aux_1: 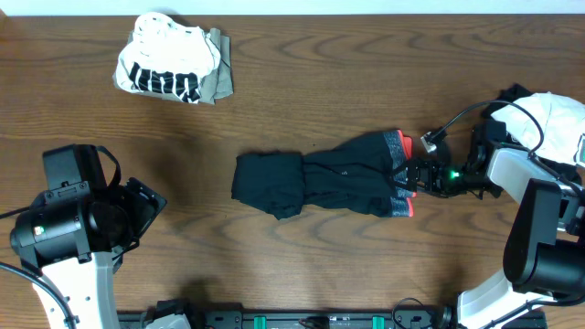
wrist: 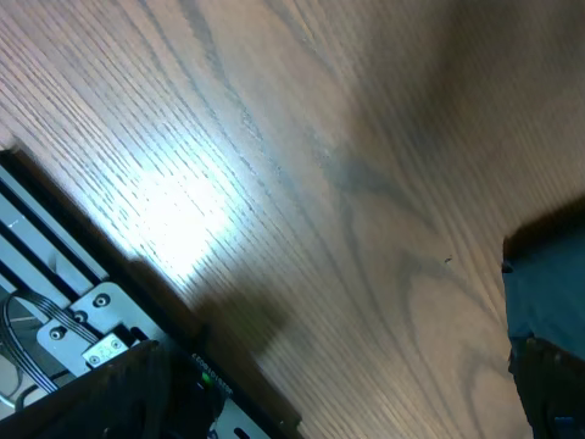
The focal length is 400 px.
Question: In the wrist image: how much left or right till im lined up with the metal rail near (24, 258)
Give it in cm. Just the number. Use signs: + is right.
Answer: -21.4

